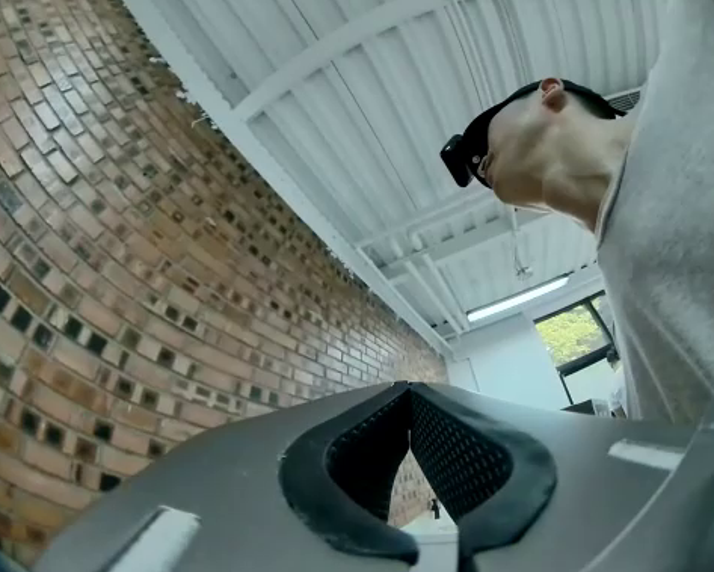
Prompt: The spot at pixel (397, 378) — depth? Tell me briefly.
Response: Estimated at 1.61 m.

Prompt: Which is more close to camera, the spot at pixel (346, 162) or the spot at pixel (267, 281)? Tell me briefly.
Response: The spot at pixel (267, 281) is nearer the lens.

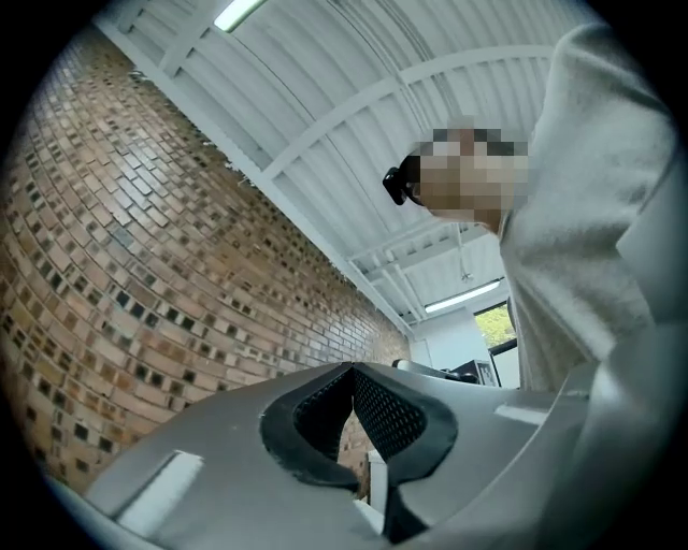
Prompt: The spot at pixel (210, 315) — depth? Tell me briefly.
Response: Estimated at 0.53 m.

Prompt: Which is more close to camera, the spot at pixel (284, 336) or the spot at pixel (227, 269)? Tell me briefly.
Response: The spot at pixel (227, 269) is nearer the lens.

